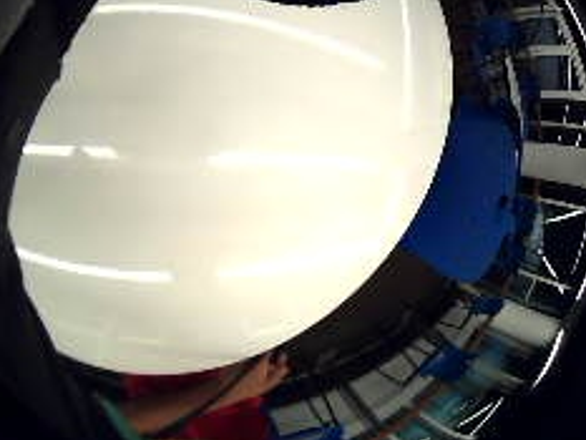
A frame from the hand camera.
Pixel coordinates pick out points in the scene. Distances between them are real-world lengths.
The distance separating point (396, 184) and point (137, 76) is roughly 9.5 inches.
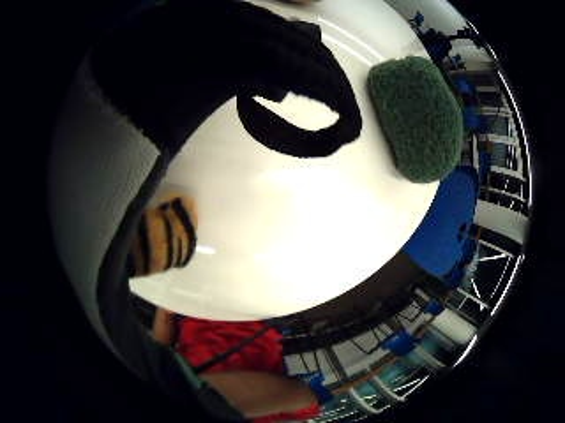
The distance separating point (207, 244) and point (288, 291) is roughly 3.9 inches.
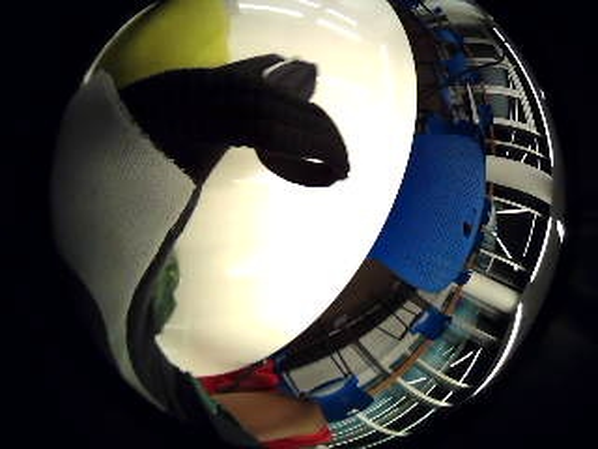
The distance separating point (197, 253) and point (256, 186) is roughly 1.8 inches.
